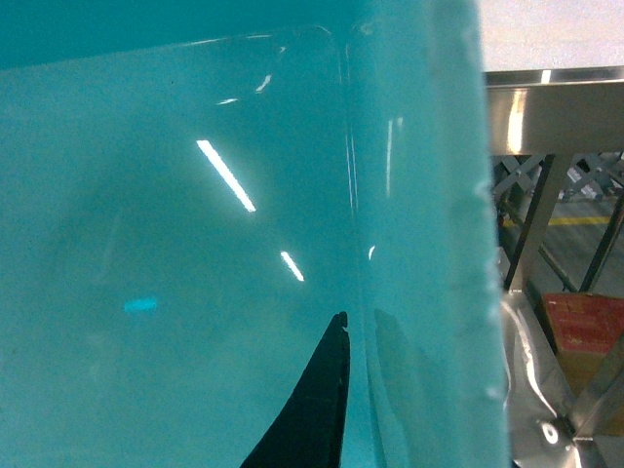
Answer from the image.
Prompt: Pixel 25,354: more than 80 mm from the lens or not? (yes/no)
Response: Yes

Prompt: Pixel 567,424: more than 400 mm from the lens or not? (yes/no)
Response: Yes

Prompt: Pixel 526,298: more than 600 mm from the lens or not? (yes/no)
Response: Yes

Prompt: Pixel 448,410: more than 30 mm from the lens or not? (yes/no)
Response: Yes

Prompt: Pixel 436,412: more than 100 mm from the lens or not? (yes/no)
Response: No

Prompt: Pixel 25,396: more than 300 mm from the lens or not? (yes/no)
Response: No

